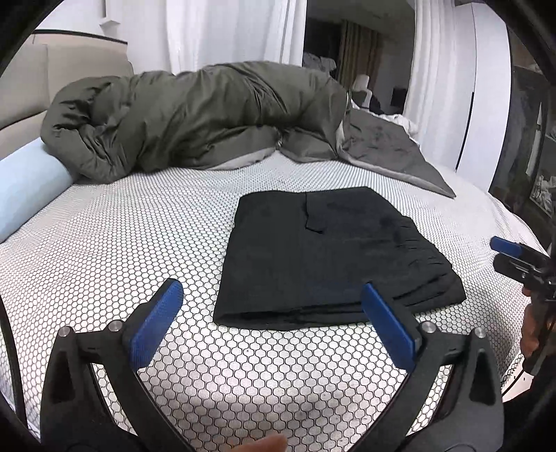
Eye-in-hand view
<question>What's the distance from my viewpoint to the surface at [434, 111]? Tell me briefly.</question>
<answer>About 1901 mm from the camera.</answer>
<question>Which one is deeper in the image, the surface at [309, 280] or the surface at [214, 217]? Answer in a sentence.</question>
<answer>The surface at [214, 217] lies farther out.</answer>
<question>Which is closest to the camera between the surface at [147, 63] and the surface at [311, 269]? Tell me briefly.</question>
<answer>Looks like the surface at [311, 269].</answer>
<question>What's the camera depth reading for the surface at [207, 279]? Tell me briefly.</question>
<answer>Approximately 269 mm.</answer>
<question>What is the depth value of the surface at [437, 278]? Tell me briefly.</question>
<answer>About 233 mm from the camera.</answer>
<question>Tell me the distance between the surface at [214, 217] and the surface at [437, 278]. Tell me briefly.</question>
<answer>Around 403 mm, point to point.</answer>
